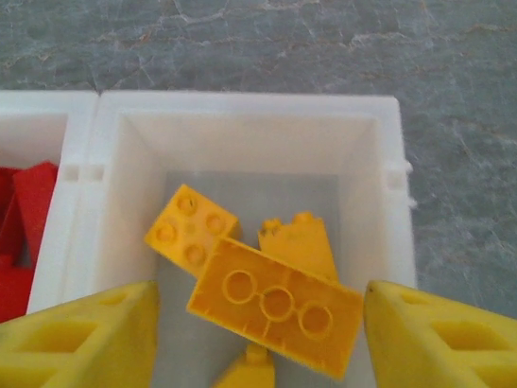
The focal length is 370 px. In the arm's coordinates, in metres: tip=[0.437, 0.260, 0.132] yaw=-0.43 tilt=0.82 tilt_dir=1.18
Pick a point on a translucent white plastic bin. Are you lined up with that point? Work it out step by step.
Translucent white plastic bin: pixel (240, 106)
Going straight down, the gripper lands at: (269, 299)
Error right in the picture ≈ -0.010 m
Error up in the picture ≈ 0.071 m
Picture right, in the arm's axes = (cos(yaw), sin(yaw)) = (cos(-0.43), sin(-0.43)) = (0.909, -0.417)
Picture up, in the arm's axes = (-sin(yaw), cos(yaw)) = (0.417, 0.909)
Move = error right · picture right + error up · picture up = -0.010 · (0.909, -0.417) + 0.071 · (0.417, 0.909) = (0.021, 0.069) m
New position = tip + move = (0.437, 0.260) + (0.021, 0.069) = (0.458, 0.329) m
Distance to move = √(0.021² + 0.069²) = 0.072 m
Lined up (within 0.02 m)? 0.072 ≥ 0.02, so no
